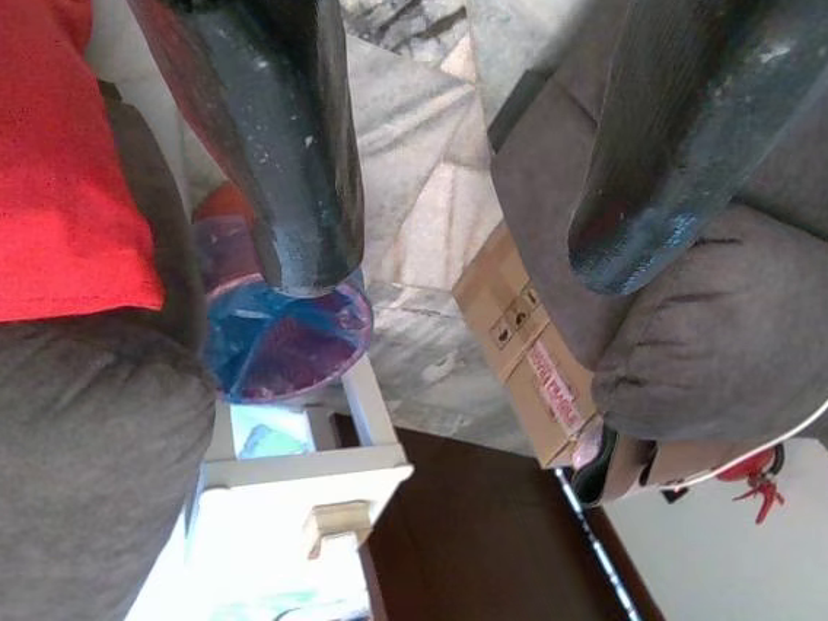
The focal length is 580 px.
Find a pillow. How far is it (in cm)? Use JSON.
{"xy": [732, 347], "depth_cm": 57.9}
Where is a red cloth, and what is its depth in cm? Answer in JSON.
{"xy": [48, 231], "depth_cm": 32.7}
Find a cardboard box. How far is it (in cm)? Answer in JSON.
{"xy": [548, 384], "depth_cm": 99.8}
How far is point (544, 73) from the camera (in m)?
0.94
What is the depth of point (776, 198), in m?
0.62
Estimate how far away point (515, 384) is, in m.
1.06
